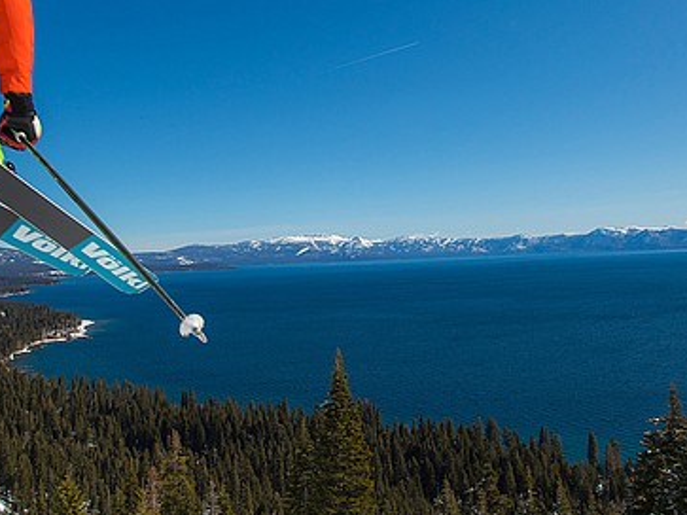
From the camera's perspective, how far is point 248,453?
202 feet

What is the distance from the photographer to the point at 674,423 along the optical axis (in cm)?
1535

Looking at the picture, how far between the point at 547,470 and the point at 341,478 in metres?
37.7

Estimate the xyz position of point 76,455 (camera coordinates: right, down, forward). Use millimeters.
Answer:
(-28593, 20593, 64872)

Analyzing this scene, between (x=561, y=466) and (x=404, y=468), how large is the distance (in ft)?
44.6

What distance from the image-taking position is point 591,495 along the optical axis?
156ft

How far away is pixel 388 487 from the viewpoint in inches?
2136

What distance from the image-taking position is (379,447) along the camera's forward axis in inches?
2474

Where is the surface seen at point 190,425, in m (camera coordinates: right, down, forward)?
(-18.99, 19.87, 74.75)

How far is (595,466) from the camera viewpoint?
5733cm

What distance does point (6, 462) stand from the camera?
213 ft

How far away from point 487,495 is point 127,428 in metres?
53.2

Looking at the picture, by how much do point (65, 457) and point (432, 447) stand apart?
124ft

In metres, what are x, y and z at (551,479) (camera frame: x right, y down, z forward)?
(15.81, 16.89, 50.23)

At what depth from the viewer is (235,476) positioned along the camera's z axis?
2144 inches

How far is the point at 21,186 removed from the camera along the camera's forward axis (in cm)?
331

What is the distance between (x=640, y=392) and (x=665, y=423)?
72135 millimetres
